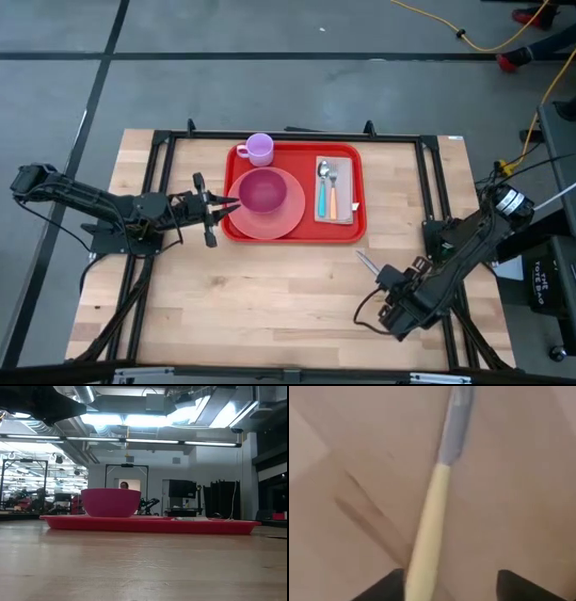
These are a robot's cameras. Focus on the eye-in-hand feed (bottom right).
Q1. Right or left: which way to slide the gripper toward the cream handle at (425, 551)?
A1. Left.

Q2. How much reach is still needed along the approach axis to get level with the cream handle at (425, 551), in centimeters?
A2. 8.0 centimeters.

